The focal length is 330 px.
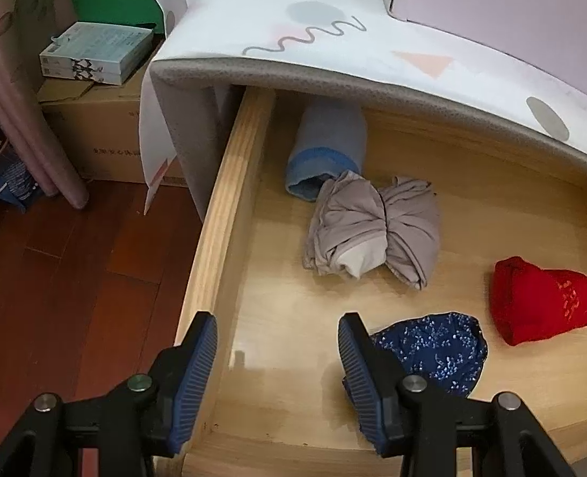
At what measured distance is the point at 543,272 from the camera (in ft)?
0.624

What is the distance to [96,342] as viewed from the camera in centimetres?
47.4

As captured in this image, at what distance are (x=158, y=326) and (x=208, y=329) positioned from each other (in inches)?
17.80

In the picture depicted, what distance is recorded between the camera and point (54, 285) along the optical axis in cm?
50.3

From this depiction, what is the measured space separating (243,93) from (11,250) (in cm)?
66.0

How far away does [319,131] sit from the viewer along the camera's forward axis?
9.03 inches

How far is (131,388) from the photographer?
2.82 inches

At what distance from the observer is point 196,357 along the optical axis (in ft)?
0.300

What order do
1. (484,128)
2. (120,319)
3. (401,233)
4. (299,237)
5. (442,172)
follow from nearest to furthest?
(484,128), (401,233), (299,237), (442,172), (120,319)

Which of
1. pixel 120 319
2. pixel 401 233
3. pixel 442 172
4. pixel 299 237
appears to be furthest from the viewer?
pixel 120 319

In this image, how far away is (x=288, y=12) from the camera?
0.140m

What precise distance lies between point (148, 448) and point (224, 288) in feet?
0.355

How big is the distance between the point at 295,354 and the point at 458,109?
169 mm

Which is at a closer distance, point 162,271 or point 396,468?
point 396,468

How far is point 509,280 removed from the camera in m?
0.196

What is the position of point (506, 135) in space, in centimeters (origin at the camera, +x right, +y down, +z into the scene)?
(10.1, -4.7, 12.7)

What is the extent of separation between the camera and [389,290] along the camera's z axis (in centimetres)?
22.7

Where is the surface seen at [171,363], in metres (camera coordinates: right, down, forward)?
(-0.034, 0.036, 0.085)

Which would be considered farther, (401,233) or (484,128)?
(401,233)

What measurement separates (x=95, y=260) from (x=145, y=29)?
426 mm

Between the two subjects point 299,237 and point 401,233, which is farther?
point 299,237

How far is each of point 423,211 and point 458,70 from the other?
10.2 centimetres

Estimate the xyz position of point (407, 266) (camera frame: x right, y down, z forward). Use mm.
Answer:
(73, 18, 201)
